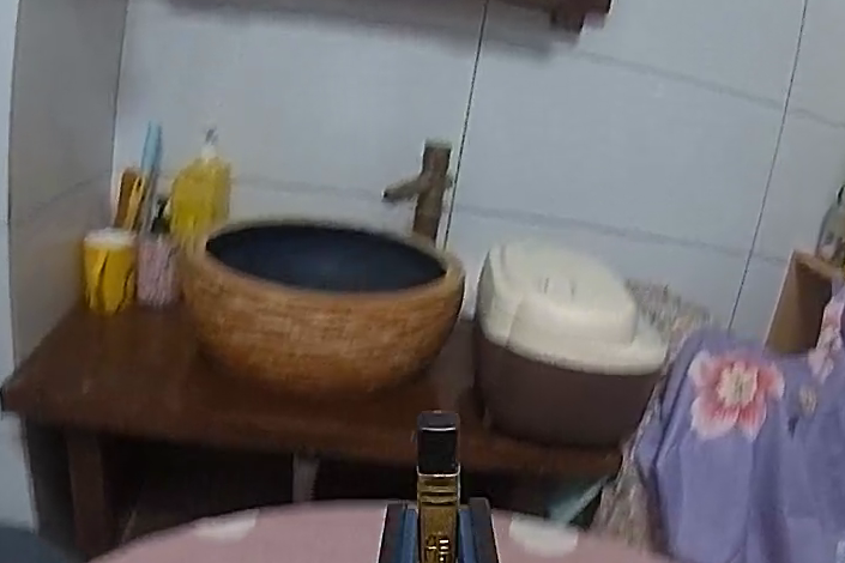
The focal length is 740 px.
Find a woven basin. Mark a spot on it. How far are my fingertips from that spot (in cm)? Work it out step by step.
Where the fingertips would meet: pixel (436, 527), depth ≈ 13.1 cm
Woven basin: pixel (306, 307), depth ≈ 82.7 cm
Ahead = object depth - fingertip depth = 82.7 - 13.1 = 69.6 cm
Right of the fingertips ≈ -14.9 cm
Down from the fingertips ≈ -6.7 cm
Total distance = √(ahead² + right² + down²) = √(69.6² + (-14.9)² + (-6.7)²) = 71.5 cm
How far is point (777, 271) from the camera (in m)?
1.359
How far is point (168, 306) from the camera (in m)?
1.093
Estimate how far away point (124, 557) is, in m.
0.575
